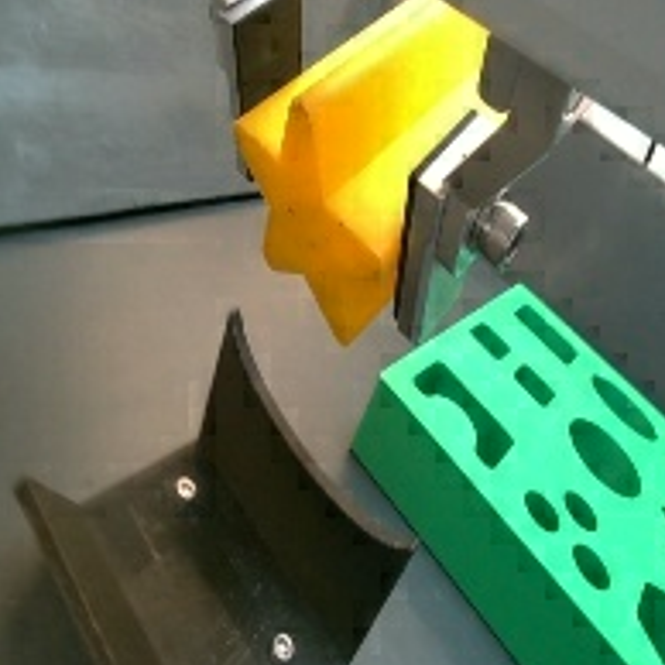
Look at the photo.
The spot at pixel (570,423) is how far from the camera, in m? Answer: Its depth is about 0.380 meters.
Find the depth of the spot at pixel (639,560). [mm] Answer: The spot at pixel (639,560) sits about 312 millimeters away.
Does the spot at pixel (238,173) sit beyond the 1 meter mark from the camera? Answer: No.
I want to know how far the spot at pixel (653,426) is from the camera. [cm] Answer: Somewhere near 42.3 centimeters.
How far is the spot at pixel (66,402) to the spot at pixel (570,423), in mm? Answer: ~326 millimeters
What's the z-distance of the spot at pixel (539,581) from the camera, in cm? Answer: Maybe 28.2 centimeters.
